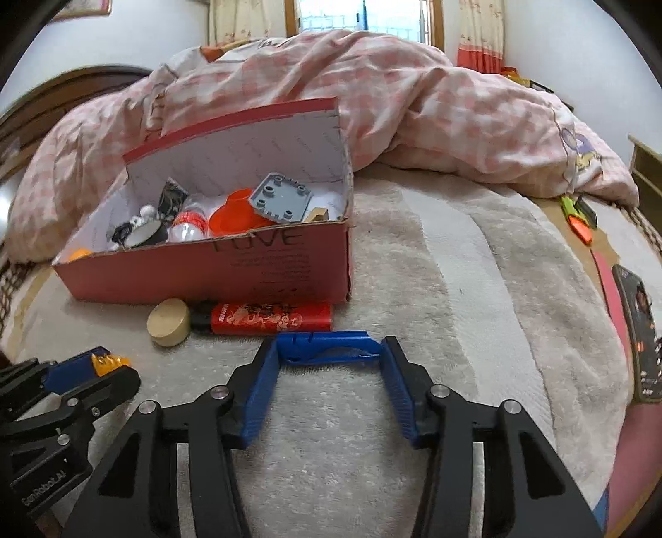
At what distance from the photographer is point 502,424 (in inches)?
2.21

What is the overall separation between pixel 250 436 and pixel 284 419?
3.5 cm

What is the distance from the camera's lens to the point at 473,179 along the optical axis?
257mm

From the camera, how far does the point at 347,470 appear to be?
80mm

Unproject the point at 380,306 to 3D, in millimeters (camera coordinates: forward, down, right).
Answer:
(138, 15, 27)

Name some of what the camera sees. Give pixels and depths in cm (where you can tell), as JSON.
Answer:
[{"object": "round wooden disc", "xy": [169, 322], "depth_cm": 12.4}, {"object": "phone", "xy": [639, 335]}, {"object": "red lighter", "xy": [269, 319], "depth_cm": 12.5}]

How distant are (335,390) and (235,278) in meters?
0.074

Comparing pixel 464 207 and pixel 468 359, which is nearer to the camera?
pixel 468 359

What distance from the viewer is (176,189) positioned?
0.219m

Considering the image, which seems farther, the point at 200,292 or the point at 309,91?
the point at 309,91

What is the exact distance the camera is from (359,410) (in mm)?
99

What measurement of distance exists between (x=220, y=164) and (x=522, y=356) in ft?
1.006

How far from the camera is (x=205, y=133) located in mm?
208

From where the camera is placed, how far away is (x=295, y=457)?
8.5 centimetres

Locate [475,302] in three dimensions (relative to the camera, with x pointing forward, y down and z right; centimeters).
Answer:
(13.3, 1.4, 8.5)

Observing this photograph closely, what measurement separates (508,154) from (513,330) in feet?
0.741

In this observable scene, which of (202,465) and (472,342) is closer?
(202,465)

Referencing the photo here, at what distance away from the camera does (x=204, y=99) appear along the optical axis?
0.676ft
